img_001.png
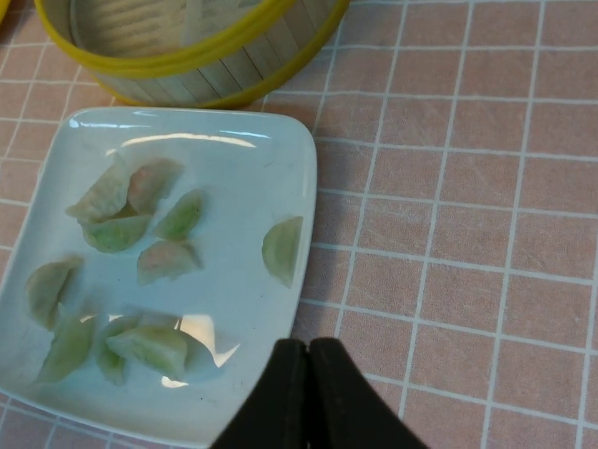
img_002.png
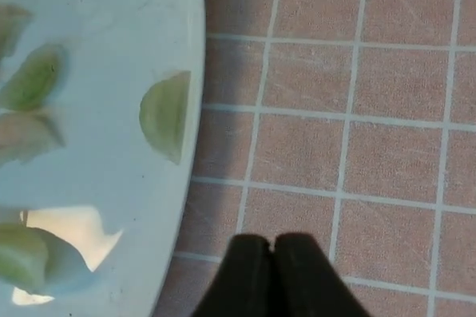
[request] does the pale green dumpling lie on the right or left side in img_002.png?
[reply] left
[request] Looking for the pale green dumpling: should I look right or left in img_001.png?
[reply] left
